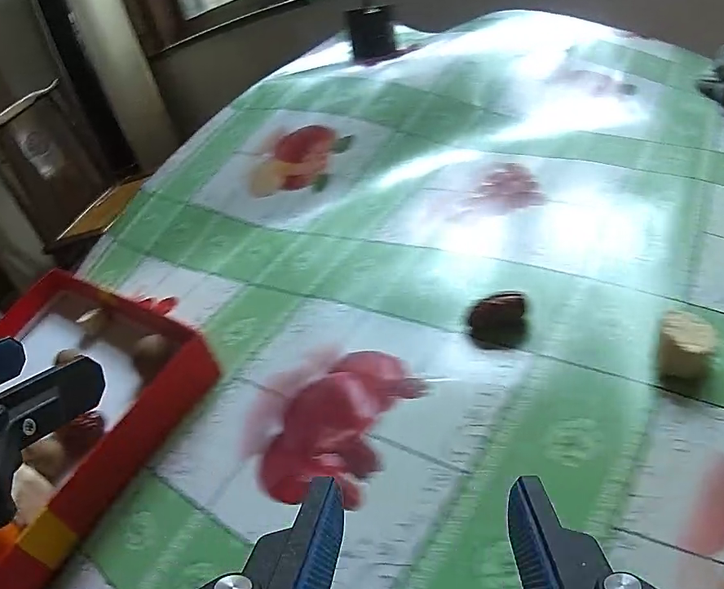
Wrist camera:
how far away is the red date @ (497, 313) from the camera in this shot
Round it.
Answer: Roughly 23 centimeters
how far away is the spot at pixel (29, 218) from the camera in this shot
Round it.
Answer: Roughly 152 centimeters
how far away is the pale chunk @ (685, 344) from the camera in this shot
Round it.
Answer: Roughly 18 centimeters
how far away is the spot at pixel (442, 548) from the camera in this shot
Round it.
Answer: Roughly 16 centimeters
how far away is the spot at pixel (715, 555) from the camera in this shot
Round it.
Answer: Roughly 12 centimeters
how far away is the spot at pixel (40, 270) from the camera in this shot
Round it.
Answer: Roughly 172 centimeters
